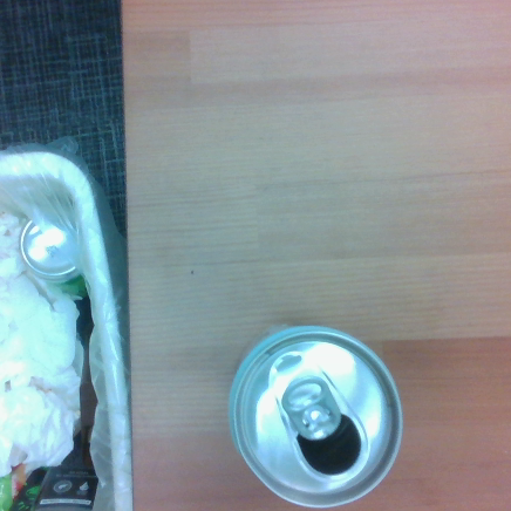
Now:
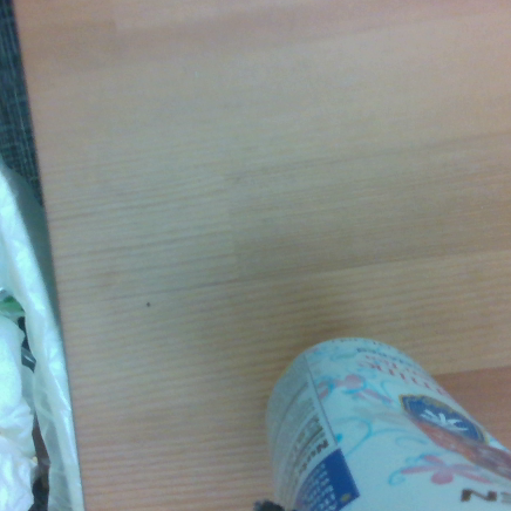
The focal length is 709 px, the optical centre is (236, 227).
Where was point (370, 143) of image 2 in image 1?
[362, 172]
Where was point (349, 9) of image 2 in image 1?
[355, 79]
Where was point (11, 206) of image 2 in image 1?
[90, 203]
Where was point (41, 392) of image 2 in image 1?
[96, 346]
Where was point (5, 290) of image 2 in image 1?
[76, 269]
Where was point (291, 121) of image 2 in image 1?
[307, 152]
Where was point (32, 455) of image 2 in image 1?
[76, 409]
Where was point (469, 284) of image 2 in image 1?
[424, 279]
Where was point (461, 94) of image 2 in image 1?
[428, 144]
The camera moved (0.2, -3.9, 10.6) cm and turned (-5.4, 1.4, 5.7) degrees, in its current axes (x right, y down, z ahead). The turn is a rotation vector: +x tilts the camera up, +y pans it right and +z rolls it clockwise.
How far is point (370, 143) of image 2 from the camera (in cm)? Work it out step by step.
In image 1: (362, 172)
Lens distortion: small
With the camera's turn undone = (362, 172) rotated by (5.4, -1.4, -5.7) degrees = (336, 93)
Disparity in y = 93 − 143 = -50 px
Pixels from centre = 93 − 227 = -134 px
Depth = (focal length × move down − pixels from centre × move ahead) / disparity = (709 × (-3.9) − (-134) × 10.6) / (-50) = (-2765.1 − (-1420.4)) / (-50) = -1344.7 / (-50) = 26.9 cm
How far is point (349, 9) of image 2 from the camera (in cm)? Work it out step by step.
In image 1: (355, 79)
Lens distortion: small
With the camera's turn undone = (355, 79) rotated by (5.4, -1.4, -5.7) degrees = (321, -2)
Disparity in x = 321 − 349 = -28 px
Pixels from centre = 321 − 236 = 85 px
Depth = (focal length × move right − pixels from centre × move ahead) / disparity = (709 × 0.2 − 85 × 10.6) / (-28) = (141.8 − 901) / (-28) = -759.2 / (-28) = 27.1 cm
